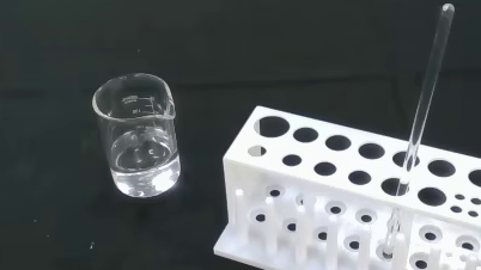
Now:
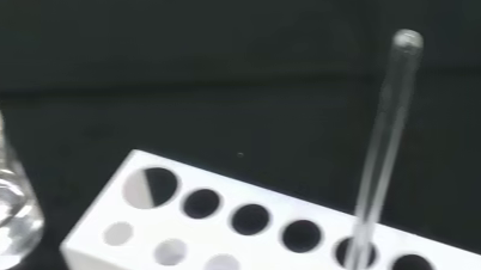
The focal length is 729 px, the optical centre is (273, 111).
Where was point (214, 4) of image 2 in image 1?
[277, 29]
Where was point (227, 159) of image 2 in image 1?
hidden
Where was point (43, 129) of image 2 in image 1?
hidden
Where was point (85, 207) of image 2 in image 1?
[207, 158]
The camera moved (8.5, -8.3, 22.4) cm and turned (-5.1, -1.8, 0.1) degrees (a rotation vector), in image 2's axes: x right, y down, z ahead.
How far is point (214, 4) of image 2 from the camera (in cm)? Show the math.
In image 1: (277, 29)
Lens distortion: small
Corrected for the turn = (277, 29) rotated by (5.1, 1.8, -0.1) degrees = (300, -38)
Disparity in x = 300 - 214 = 86 px
Pixels from centre = 300 - 273 = 27 px
Depth = (focal length · move right - pixels from centre · move ahead) / disparity = (729 · 8.5 - 27 · 22.4) / 86 = (6196.5 - 604.8) / 86 = 5591.7 / 86 = 65.0 cm
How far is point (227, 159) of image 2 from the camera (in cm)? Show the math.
In image 1: hidden, so can't triangulate
Estimated depth ≈ 51.9 cm
